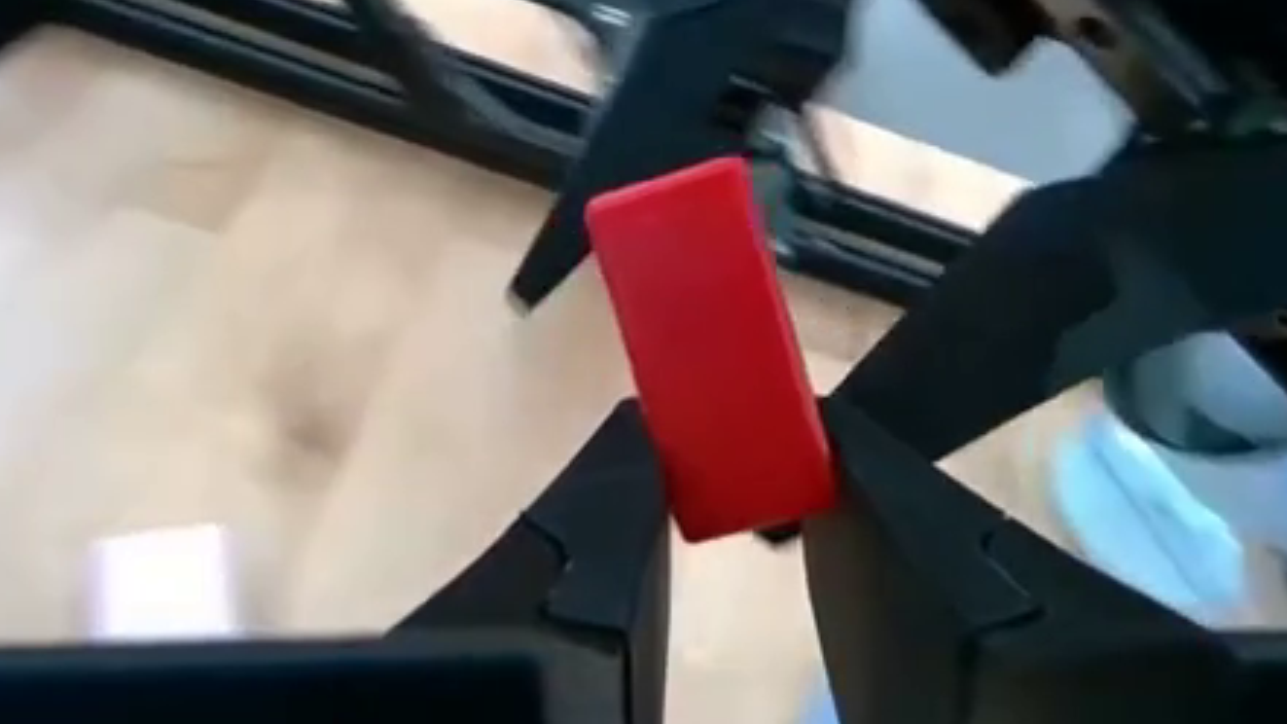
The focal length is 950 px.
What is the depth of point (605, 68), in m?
0.637
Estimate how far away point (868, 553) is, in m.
0.078
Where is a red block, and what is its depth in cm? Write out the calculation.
Location: (675, 229)
Edges: (661, 178), (763, 526)
Apparent size = √((763 − 661)² + (526 − 178)²) = 363 px
Actual size ≈ 3.5 cm
Distance from the camera = focal length × actual size / apparent size = 950 × 3.5 / 363 = 9.2 cm
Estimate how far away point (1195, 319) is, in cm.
11.4
